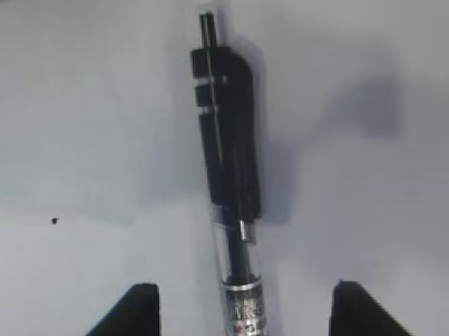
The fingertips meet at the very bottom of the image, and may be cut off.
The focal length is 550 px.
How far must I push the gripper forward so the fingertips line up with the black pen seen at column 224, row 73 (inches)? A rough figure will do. 2
